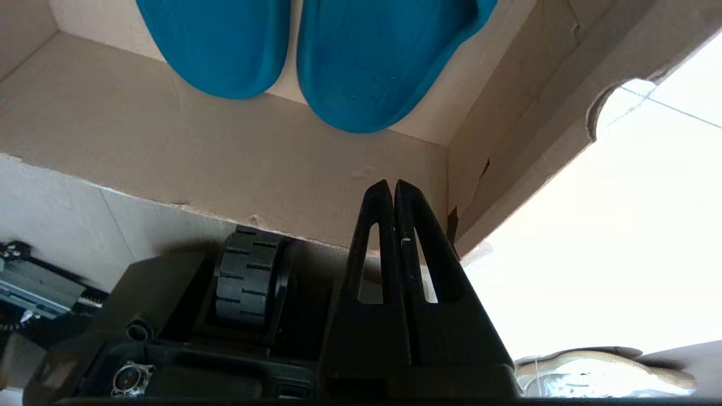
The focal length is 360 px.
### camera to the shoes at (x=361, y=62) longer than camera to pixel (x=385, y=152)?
No.

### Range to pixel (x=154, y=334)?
34.0 cm.

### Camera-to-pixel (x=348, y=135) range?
26.8 cm.

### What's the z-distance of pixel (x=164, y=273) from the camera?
45.9 cm.

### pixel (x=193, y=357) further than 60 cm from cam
No.

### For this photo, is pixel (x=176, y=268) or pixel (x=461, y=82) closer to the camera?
Pixel (x=461, y=82).

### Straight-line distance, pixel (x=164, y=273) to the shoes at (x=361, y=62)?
38.3 cm.

